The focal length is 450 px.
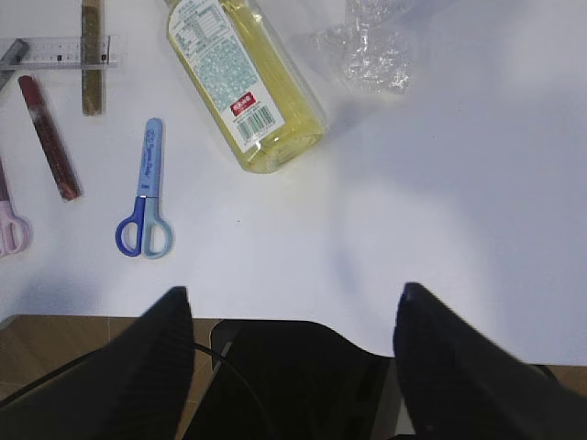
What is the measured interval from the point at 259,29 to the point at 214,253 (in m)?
0.18

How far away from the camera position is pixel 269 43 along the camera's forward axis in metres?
0.35

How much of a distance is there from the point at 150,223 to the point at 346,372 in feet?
1.52

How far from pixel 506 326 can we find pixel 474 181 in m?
0.10

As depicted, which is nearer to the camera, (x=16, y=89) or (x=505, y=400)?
(x=505, y=400)

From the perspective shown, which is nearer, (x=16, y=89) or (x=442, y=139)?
(x=442, y=139)

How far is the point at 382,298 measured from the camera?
0.34m

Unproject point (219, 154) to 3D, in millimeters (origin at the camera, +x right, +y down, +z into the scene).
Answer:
(-64, -41, 380)

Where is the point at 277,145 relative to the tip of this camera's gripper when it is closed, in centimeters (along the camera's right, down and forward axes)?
(-1.1, -6.4, 18.2)

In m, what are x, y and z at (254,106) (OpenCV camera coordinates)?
(-0.027, -0.065, 0.303)

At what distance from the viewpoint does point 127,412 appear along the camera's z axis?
0.08 m

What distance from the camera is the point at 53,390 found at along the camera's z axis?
7.2 centimetres

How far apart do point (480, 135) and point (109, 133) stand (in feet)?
1.03

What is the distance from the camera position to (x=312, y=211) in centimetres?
35.4

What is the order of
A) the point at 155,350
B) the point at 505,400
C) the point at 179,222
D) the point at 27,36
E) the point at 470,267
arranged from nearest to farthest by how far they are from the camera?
the point at 505,400 < the point at 155,350 < the point at 470,267 < the point at 179,222 < the point at 27,36

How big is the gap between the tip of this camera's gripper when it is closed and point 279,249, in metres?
0.24

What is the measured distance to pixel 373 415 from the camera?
27.81 inches

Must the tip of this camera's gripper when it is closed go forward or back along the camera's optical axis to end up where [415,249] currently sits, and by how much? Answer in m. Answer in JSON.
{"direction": "forward", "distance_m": 0.209}

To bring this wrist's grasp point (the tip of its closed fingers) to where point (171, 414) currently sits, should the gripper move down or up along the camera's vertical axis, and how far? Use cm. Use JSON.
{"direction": "down", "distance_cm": 2.1}

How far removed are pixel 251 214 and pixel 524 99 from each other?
0.22 m

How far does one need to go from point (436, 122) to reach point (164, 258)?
9.90 inches

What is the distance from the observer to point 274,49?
355 millimetres

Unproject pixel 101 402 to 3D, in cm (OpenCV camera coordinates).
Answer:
(-2.9, 3.0, 6.8)

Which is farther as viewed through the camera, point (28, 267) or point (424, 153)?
point (28, 267)

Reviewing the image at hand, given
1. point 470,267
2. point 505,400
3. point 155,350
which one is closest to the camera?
point 505,400

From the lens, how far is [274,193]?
0.36m

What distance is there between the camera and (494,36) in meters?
0.31
